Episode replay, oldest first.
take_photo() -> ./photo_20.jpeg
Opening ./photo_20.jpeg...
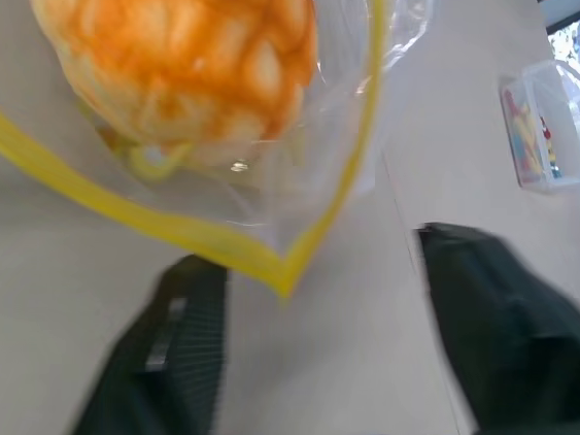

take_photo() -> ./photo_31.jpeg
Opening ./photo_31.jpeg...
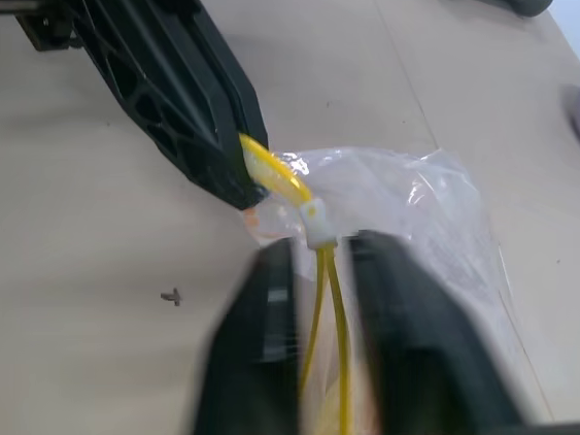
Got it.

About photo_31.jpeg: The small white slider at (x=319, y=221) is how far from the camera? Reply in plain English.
The camera is 9.4 cm from the small white slider at (x=319, y=221).
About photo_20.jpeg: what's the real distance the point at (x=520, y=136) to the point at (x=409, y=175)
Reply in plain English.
Roughly 16.3 cm.
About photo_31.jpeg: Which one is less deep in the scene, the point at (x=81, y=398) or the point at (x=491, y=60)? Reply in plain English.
The point at (x=81, y=398) is closer.
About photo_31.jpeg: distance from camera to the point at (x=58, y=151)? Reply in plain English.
About 15.8 cm from the camera.
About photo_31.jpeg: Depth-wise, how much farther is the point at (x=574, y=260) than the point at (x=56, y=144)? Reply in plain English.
The gap is 15.5 cm.
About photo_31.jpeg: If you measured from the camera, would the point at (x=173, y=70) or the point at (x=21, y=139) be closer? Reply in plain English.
Pretty sure it's the point at (x=173, y=70).
